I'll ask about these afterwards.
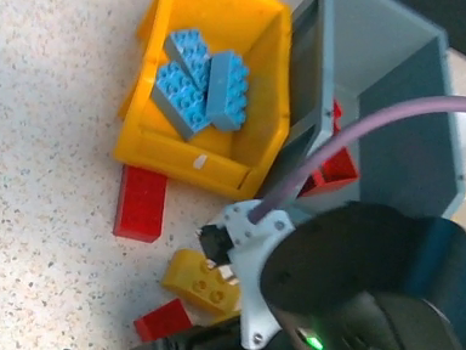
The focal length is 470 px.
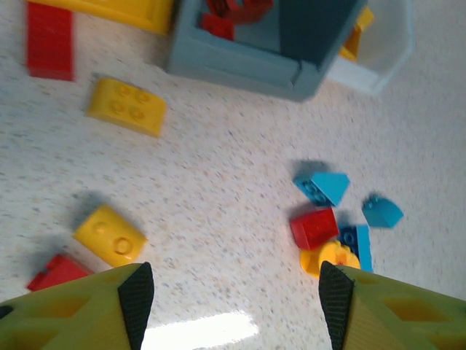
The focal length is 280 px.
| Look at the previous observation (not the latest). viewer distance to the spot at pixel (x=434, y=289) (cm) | 13.3 |
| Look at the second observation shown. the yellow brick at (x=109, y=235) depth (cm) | 20.8 |
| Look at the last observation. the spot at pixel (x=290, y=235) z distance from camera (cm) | 31.6 |
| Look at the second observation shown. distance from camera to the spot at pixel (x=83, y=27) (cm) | 24.5 |
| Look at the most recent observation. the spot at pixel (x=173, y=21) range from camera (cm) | 24.3 |
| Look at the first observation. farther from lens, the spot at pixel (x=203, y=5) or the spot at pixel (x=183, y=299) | spot at pixel (x=203, y=5) |
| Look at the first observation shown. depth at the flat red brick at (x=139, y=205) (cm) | 35.0 |
